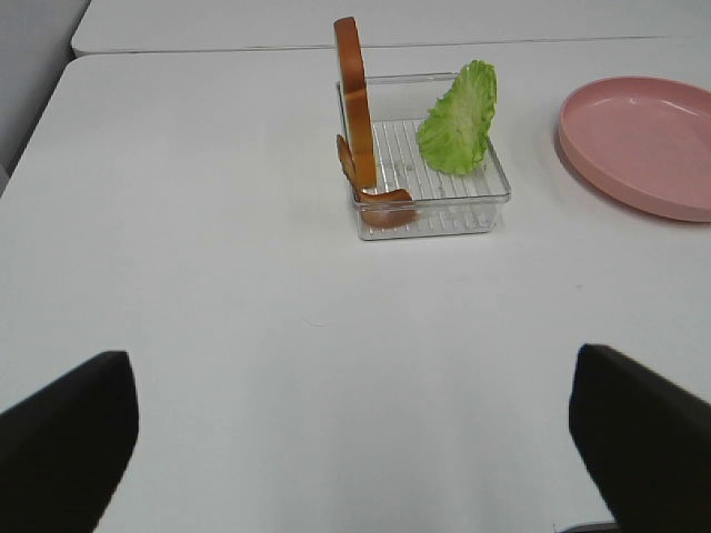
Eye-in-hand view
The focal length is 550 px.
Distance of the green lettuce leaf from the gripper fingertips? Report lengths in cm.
Approximately 44.7 centimeters
